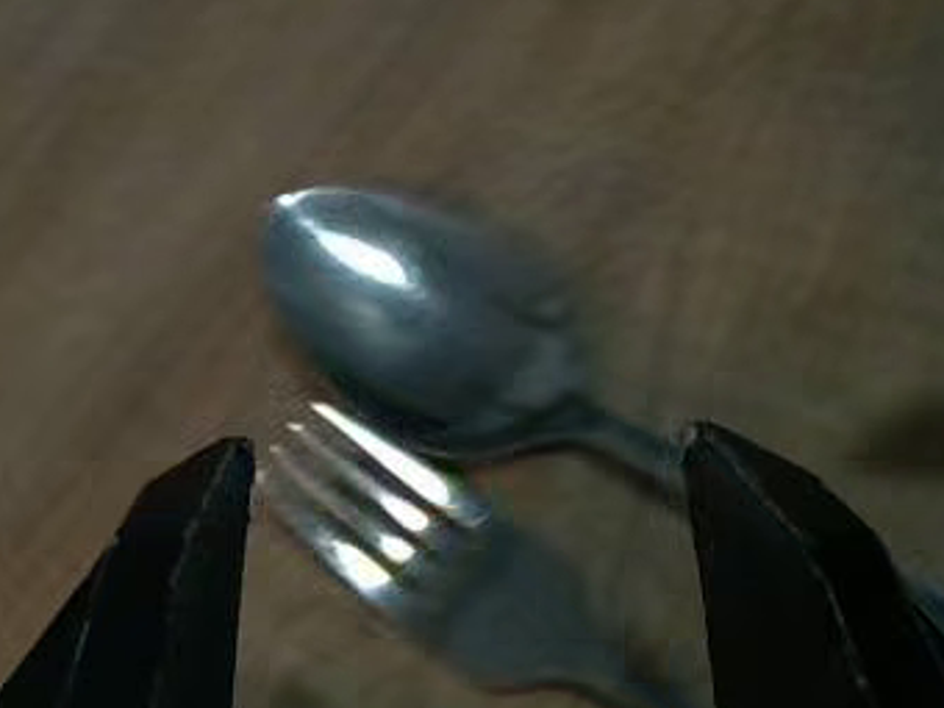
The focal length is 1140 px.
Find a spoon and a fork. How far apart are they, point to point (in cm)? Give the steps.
Spoon: at (428, 315), depth ≈ 18.5 cm
Fork: at (398, 528), depth ≈ 18.3 cm
Gap across the image ≈ 3.5 cm
Depth gap = 18.5 - 18.3 = 0.2 cm
Total distance = √(gap across the image² + depth gap²) = √(3.5² + 0.2²) = 3.5 cm
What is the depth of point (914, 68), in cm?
20.4
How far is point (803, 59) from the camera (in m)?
0.215
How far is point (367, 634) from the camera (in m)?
0.174
